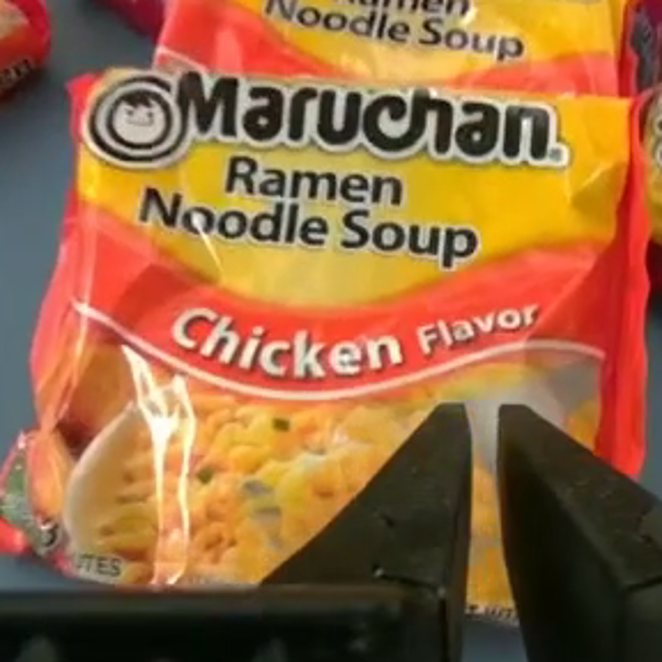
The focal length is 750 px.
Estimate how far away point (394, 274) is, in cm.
14.8
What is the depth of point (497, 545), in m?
0.134
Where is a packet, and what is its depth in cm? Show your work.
Position in the image: (309, 288)
Edge pixels: (39, 315), (642, 363)
Span in pixels = √((642 − 39)² + (363 − 315)²) = 605 px
True span ≈ 12.6 cm
Depth = focal length × true span ÷ span in pixels = 750 × 12.6 ÷ 605 = 15.6 cm
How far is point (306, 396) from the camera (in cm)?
14.2
